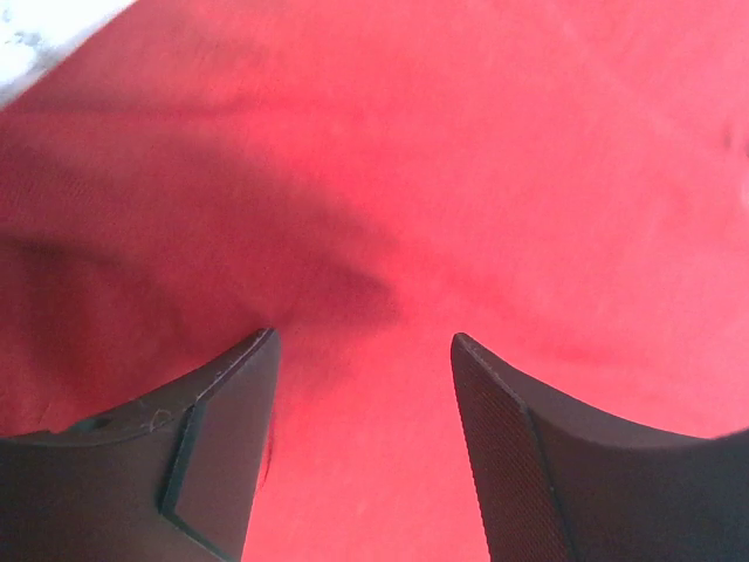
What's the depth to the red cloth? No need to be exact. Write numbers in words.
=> seven inches
